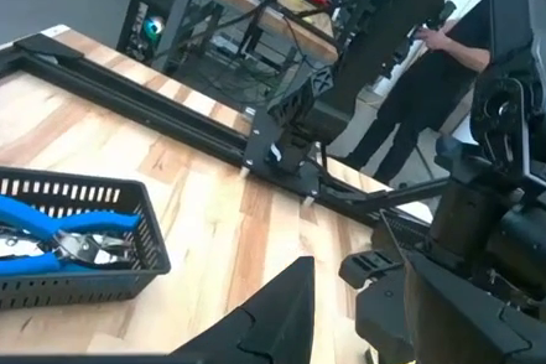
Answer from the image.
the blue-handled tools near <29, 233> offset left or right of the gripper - 24.2 cm left
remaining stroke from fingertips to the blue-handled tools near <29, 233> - 18.4 cm
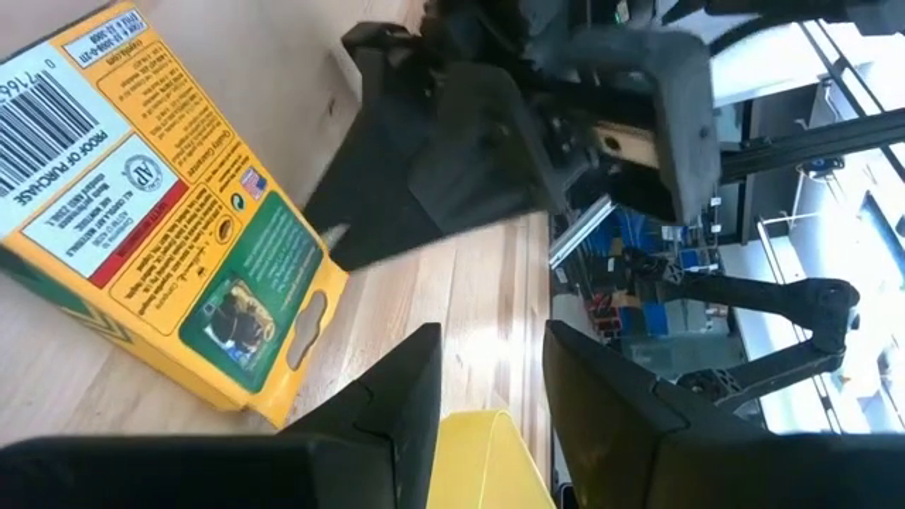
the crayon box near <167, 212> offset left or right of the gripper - 8.8 cm left
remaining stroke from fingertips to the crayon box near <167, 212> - 2.3 cm
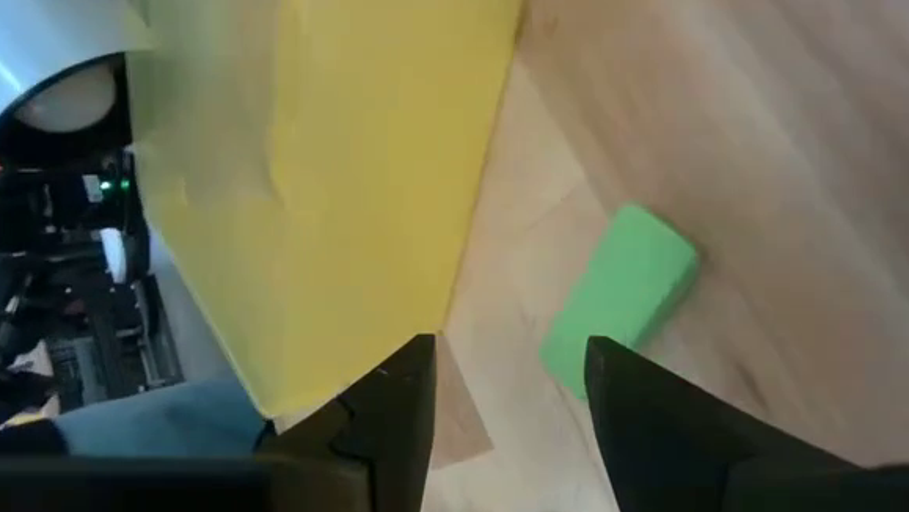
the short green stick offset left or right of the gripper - 2.8 cm right
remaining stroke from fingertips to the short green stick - 1.9 cm
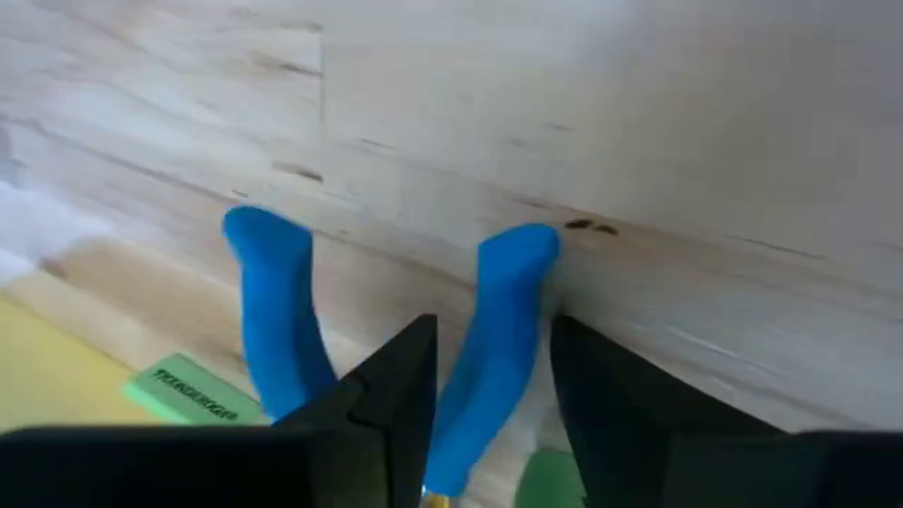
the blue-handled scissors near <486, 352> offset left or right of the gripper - 0.3 cm left
